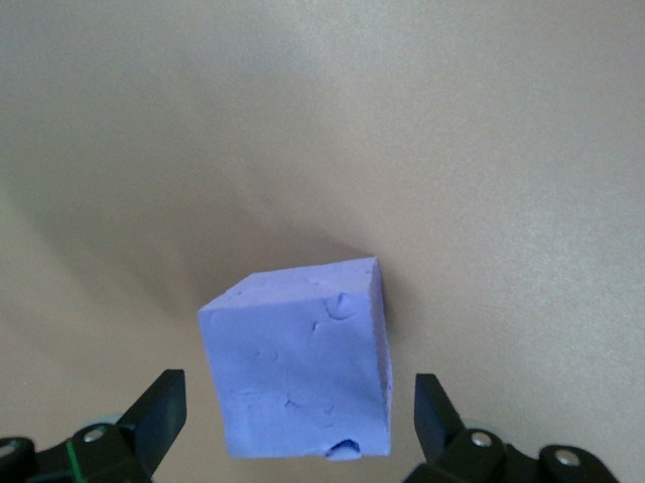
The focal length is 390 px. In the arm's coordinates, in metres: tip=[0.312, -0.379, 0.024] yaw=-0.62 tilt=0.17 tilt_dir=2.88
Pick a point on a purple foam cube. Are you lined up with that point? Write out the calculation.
Purple foam cube: at (297, 365)
Going straight down, the gripper lands at: (301, 393)
Error right in the image ≈ 0.006 m
Error up in the image ≈ 0.025 m
Image right, in the arm's axes = (cos(yaw), sin(yaw)) = (cos(-0.62), sin(-0.62)) = (0.814, -0.581)
Image up, in the arm's axes = (-sin(yaw), cos(yaw)) = (0.581, 0.814)
Move = error right * image right + error up * image up = 0.006 * (0.814, -0.581) + 0.025 * (0.581, 0.814) = (0.019, 0.017) m
Goal = tip + move = (0.312, -0.379) + (0.019, 0.017) = (0.331, -0.362) m
Distance to move = sqrt(0.019^2 + 0.017^2) = 0.025 m
Lined up (within 0.02 m)? 0.025 >= 0.02, so no
